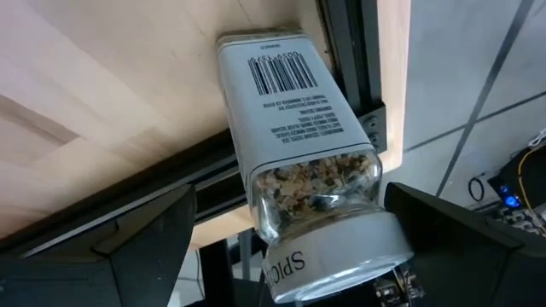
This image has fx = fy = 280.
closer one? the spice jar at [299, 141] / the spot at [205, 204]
The spice jar at [299, 141]
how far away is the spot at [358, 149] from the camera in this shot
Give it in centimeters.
9.1 centimeters
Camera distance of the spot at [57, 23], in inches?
4.0 inches
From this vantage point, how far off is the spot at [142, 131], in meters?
0.159 meters
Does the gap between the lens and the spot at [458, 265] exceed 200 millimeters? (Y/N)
N
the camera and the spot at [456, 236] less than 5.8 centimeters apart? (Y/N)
N
